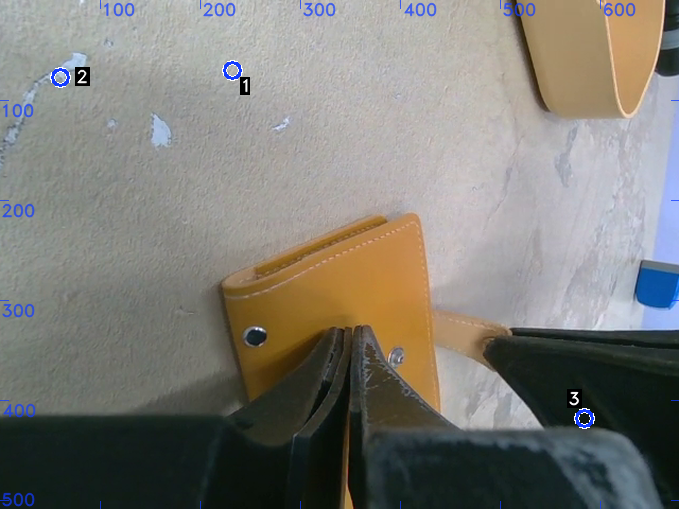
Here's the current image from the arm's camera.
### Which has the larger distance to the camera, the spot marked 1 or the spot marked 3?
the spot marked 3

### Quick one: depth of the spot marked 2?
approx. 4 inches

